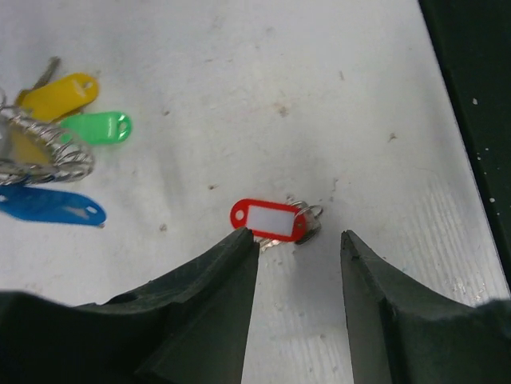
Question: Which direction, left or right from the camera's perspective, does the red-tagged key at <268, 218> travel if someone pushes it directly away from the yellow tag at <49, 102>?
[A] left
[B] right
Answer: B

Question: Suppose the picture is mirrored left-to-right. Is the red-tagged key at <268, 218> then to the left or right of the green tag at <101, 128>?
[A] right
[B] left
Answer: B

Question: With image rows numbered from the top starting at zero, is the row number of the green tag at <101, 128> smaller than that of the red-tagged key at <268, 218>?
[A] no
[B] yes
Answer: B

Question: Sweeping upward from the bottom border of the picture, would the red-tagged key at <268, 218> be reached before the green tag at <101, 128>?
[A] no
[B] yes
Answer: B

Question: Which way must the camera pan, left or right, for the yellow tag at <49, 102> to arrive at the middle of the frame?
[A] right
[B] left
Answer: B

